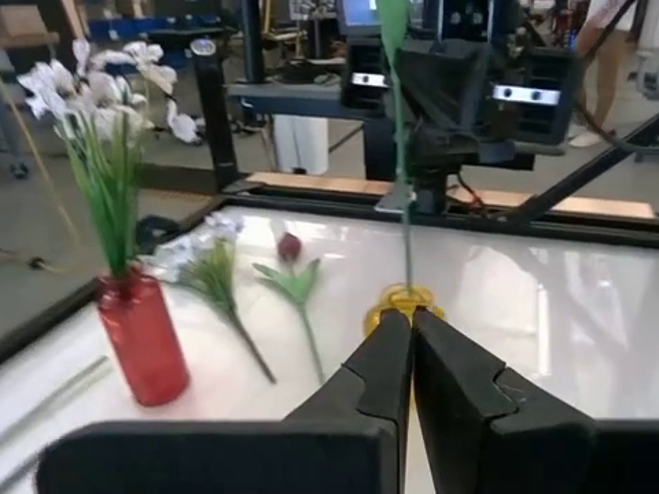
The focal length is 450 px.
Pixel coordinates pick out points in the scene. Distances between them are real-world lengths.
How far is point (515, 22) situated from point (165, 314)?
0.365 metres

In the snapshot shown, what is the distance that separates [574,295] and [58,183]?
3799 millimetres

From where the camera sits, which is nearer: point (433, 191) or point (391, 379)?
point (391, 379)

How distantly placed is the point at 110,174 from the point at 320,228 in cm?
41.1

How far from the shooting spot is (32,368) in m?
0.481

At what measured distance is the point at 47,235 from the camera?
8.933 feet

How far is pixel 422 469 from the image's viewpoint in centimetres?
34.0

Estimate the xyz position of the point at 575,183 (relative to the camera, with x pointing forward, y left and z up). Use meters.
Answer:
(0.593, -0.346, 0.090)

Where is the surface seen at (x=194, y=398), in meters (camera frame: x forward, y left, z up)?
(0.426, 0.125, -0.142)

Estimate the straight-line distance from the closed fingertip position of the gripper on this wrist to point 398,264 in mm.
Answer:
502

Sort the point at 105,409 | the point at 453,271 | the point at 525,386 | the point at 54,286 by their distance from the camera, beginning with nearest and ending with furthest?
the point at 525,386
the point at 105,409
the point at 453,271
the point at 54,286

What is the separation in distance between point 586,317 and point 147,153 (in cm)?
402.4

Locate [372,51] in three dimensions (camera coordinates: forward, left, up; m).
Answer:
(0.364, -0.036, 0.161)

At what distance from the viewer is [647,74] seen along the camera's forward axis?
330.9 cm

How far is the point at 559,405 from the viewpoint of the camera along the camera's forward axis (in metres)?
0.059

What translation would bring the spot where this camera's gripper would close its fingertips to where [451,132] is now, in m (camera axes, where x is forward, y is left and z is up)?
(0.201, -0.066, 0.101)

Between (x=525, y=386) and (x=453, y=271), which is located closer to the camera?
(x=525, y=386)

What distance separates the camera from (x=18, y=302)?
212.3 cm

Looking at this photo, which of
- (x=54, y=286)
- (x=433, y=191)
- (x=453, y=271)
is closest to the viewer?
(x=453, y=271)

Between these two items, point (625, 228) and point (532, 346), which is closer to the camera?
point (532, 346)

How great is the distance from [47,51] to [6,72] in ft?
1.153

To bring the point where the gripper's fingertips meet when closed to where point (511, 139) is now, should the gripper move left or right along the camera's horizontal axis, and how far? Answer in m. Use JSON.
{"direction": "right", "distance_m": 0.109}

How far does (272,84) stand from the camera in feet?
3.597

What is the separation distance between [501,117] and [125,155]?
10.68 inches

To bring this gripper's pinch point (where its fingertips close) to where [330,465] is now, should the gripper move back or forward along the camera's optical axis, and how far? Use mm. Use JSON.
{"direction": "back", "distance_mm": 72}

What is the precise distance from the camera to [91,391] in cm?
44.4

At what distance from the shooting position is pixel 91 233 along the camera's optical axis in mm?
2680
